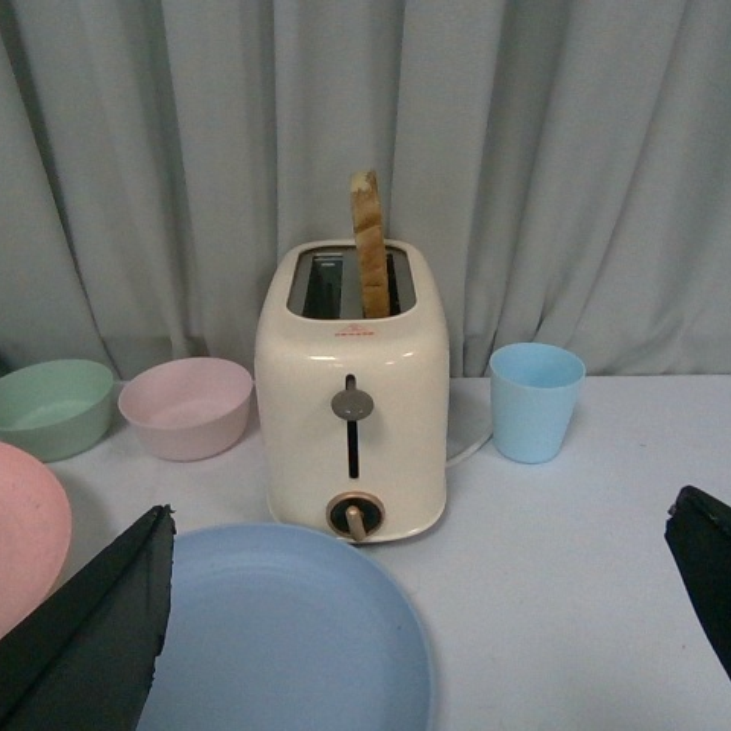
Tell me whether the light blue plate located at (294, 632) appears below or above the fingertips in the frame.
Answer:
below
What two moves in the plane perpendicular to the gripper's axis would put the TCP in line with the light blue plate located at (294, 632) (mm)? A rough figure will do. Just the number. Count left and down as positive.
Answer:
+41, +254
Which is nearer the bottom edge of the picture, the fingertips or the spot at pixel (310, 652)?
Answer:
the spot at pixel (310, 652)
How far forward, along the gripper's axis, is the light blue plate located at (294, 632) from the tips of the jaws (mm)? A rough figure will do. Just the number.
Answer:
165
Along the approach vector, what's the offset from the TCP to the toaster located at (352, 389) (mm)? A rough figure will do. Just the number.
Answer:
228
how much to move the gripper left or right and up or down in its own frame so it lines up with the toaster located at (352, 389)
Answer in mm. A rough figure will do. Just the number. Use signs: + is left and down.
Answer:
+6, +117
